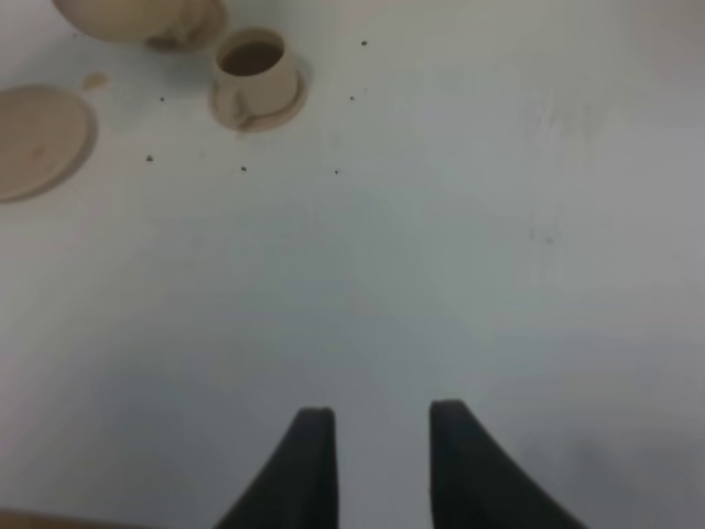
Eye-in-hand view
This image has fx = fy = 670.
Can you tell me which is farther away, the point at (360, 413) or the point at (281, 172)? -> point at (281, 172)
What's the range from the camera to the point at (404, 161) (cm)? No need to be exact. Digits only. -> 45
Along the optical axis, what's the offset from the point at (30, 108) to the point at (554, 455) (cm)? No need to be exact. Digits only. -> -15
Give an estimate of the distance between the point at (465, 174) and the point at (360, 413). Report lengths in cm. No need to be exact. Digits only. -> 17
